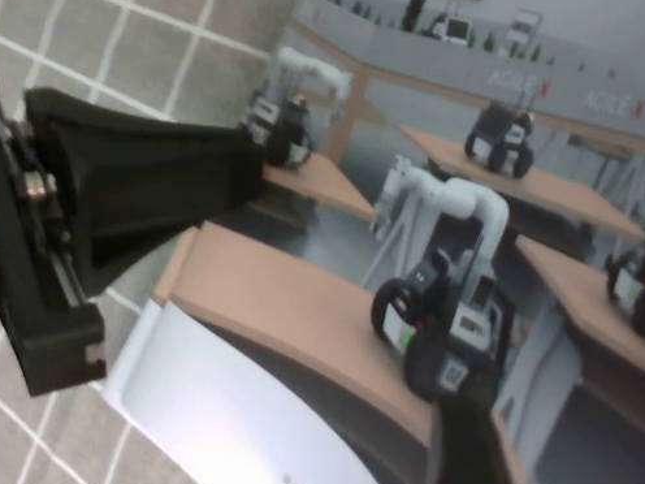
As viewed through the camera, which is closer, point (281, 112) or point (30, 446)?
point (281, 112)

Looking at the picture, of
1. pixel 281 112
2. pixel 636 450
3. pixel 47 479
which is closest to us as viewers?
pixel 636 450

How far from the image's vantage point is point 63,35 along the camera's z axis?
0.38 meters

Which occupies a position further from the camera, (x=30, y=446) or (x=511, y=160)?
(x=30, y=446)

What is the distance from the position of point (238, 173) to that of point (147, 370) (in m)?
0.09

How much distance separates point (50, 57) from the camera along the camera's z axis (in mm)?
384

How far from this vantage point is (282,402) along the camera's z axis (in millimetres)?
268

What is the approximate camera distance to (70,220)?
0.23 m

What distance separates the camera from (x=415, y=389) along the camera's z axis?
24.7 cm

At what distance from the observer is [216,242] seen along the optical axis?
0.940 feet

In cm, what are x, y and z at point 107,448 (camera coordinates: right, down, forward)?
(-9.2, 8.9, 33.8)

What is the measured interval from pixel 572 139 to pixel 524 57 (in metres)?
0.03

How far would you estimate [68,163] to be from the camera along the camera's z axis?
0.722ft

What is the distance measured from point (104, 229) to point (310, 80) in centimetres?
8.9

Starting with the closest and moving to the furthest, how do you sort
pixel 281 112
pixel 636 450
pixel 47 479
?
pixel 636 450, pixel 281 112, pixel 47 479

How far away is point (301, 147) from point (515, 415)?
11.2 cm

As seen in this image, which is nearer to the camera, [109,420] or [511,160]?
[511,160]

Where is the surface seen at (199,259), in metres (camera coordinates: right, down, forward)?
(-0.045, 0.006, 0.290)

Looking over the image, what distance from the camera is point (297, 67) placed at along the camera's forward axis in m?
0.28

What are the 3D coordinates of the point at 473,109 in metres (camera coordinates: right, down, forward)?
(0.046, -0.041, 0.244)

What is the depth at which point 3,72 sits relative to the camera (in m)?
0.40

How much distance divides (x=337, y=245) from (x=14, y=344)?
10.9cm
